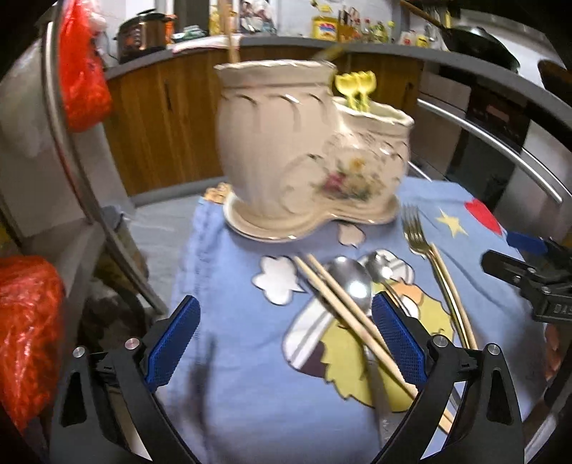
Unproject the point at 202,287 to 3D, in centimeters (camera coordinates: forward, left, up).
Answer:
(16.0, 6.6, -4.0)

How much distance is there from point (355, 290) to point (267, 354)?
0.268 ft

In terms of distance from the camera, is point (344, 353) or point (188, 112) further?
point (188, 112)

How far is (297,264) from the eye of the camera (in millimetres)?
178

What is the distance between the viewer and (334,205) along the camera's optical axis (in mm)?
196

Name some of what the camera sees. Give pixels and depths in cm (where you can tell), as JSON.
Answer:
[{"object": "gold fork", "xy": [429, 257], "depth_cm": 19.2}, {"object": "metal rack pole", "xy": [72, 150]}, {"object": "blue cartoon cloth", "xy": [250, 374], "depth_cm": 11.9}, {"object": "cream two-pot ceramic utensil holder", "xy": [286, 150], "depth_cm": 12.8}]

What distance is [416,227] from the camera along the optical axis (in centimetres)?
22.2

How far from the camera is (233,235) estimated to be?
203 millimetres

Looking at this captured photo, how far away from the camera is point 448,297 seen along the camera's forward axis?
0.517 feet

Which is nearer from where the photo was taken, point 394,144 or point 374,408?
point 374,408

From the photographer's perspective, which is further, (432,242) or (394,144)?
(432,242)

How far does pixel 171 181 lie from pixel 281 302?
109.1 centimetres

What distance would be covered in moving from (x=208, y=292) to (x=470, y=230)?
1.051ft

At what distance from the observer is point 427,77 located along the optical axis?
1.410 feet

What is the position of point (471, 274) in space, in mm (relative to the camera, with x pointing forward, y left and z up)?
(173, -200, -42)

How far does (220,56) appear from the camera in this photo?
2.140 feet

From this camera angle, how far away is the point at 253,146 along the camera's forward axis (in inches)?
5.00

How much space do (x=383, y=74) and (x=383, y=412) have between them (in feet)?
3.07
